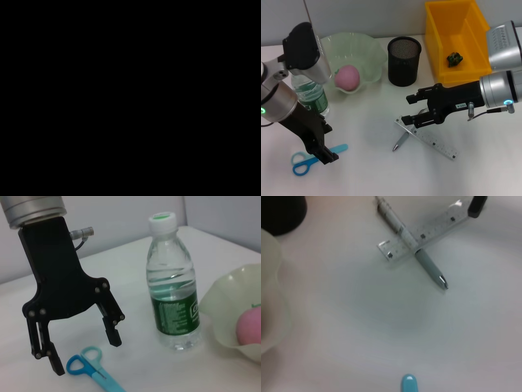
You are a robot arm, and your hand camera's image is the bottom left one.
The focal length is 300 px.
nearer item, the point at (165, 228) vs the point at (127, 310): the point at (165, 228)
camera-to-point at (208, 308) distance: 38.7 centimeters
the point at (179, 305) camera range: 35.9 centimeters
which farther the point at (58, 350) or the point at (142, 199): the point at (142, 199)
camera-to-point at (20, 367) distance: 43.4 centimeters
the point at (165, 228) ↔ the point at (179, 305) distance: 9.4 centimeters
